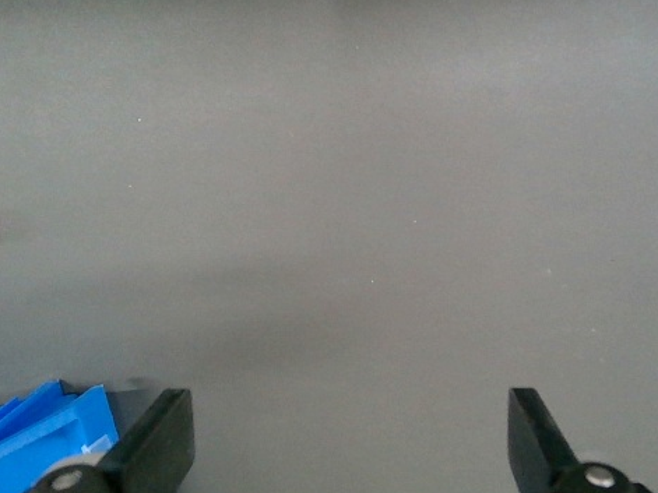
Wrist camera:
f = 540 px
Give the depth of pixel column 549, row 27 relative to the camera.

Approximately 50.9 cm.

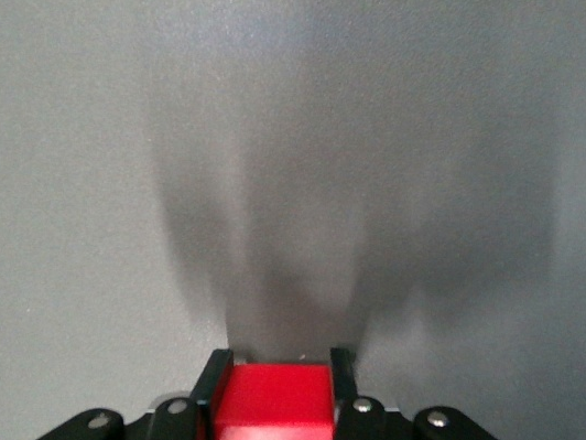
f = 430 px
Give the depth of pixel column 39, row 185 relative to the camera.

Approximately 16.0 cm.

